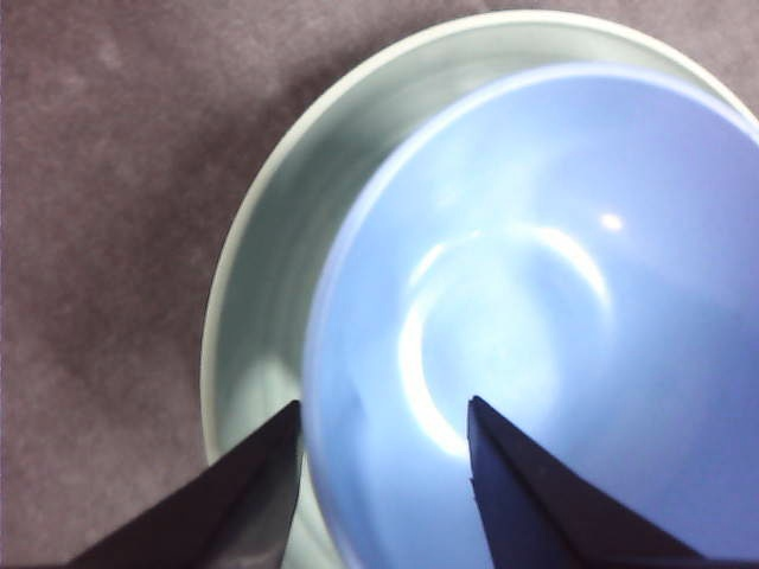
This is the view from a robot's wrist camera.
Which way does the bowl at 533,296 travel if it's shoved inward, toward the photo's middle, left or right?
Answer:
Left.
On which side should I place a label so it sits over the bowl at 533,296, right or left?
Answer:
Right.
